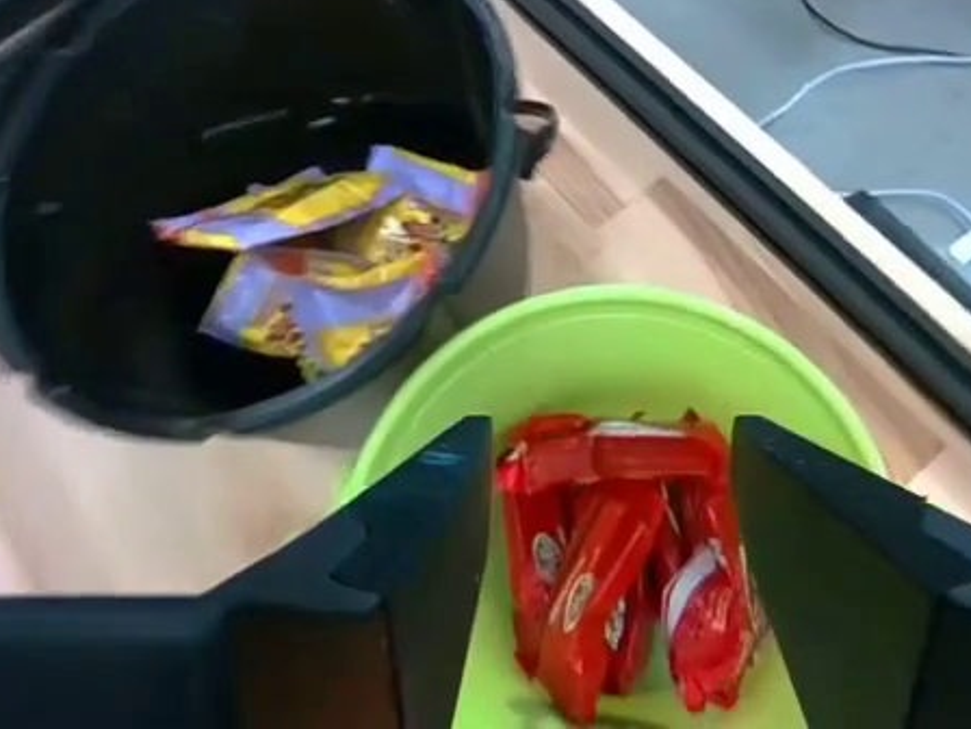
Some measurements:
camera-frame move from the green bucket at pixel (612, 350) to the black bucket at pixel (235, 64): 0.146 meters left, 0.113 meters up and 0.050 meters forward
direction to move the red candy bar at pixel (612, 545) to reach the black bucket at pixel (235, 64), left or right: left
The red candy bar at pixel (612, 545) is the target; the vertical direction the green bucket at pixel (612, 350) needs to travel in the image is down.
